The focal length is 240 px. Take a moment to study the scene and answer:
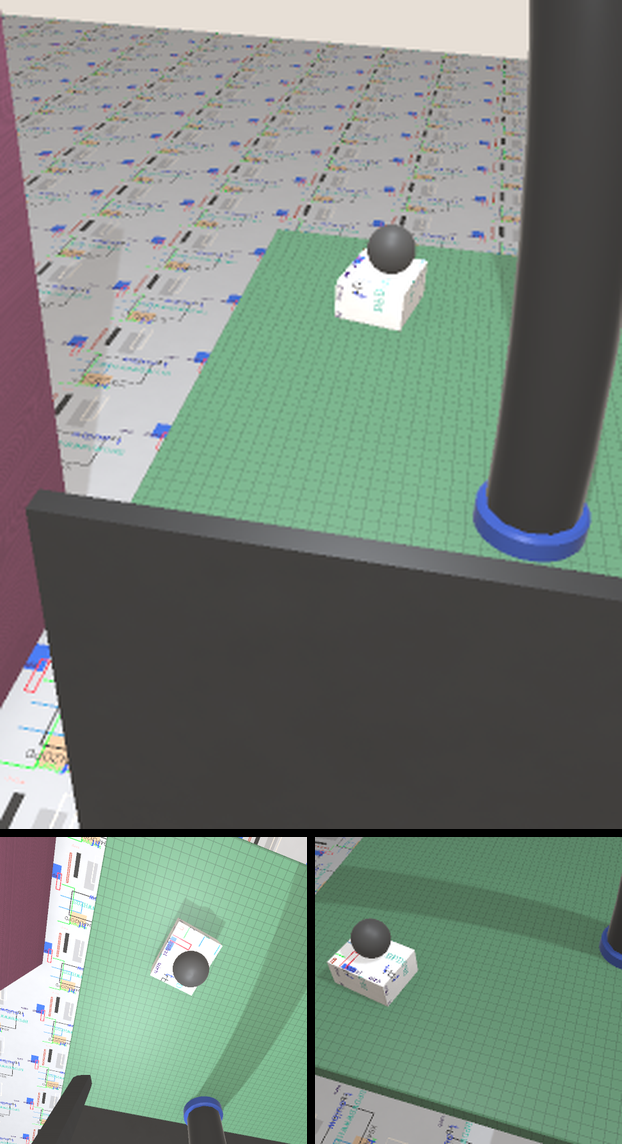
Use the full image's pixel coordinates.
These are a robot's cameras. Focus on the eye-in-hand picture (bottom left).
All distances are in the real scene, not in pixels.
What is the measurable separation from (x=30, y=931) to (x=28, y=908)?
0.299 ft

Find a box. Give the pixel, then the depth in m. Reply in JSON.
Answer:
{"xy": [180, 944], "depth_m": 0.362}

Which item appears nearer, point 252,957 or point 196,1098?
point 252,957

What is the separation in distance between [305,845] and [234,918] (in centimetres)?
85.4

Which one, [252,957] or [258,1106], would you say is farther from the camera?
[258,1106]

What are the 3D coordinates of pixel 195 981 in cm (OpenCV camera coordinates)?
(5.9, -1.3, 32.9)

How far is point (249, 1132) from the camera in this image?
1.913ft

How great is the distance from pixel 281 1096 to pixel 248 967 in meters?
0.33

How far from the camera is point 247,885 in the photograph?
362 millimetres

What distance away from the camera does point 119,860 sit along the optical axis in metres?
0.36

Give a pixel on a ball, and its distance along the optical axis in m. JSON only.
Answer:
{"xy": [191, 969], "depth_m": 0.322}

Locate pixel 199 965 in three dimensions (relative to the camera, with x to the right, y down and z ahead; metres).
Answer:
(0.063, -0.034, 0.323)

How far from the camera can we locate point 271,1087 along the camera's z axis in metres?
0.52

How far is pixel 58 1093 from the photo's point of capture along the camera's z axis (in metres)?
1.52

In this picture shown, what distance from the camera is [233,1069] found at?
0.51 m

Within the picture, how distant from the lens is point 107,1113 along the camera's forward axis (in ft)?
2.26

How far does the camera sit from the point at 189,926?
351 millimetres

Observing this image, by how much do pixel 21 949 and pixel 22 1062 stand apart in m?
0.76
